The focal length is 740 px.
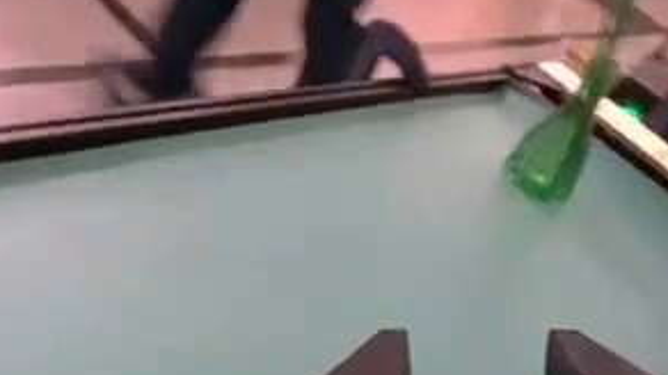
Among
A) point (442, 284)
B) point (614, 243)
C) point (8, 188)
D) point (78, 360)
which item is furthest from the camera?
point (614, 243)

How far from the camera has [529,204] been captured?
622 mm

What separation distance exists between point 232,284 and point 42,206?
0.380ft

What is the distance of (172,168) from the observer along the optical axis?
50.9 cm

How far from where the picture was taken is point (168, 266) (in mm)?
436

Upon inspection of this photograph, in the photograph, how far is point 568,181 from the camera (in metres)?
0.641

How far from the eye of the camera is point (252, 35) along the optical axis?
8.854ft

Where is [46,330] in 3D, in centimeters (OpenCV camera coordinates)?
(-14.0, 7.1, 37.7)

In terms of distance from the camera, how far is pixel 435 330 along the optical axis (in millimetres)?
461

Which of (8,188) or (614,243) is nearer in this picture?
(8,188)

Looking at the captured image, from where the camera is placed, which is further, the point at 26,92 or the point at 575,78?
the point at 26,92

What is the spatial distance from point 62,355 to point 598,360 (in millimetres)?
331

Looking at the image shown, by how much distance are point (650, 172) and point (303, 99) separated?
0.375m

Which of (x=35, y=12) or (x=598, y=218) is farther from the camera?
(x=35, y=12)

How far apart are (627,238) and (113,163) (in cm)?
42.5

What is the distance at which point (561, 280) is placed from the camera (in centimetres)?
54.6

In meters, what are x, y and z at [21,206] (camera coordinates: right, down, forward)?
(-0.174, 0.012, 0.439)

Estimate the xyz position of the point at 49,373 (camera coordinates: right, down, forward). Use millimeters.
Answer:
(-132, 88, 359)

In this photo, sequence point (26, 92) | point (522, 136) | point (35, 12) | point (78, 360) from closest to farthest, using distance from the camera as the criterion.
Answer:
point (78, 360) < point (522, 136) < point (26, 92) < point (35, 12)

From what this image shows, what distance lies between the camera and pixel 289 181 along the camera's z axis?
0.539 m

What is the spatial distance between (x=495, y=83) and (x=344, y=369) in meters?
0.730

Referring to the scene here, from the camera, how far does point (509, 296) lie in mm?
511

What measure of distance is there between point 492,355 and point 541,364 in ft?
0.113
